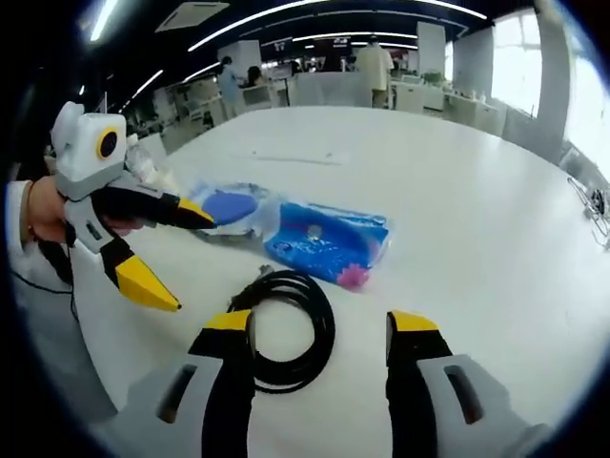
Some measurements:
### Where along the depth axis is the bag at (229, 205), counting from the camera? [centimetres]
31

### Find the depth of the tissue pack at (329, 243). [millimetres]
234

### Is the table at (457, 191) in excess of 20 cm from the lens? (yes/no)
yes

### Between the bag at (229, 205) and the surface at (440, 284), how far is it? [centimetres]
32

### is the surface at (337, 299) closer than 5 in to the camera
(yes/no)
no

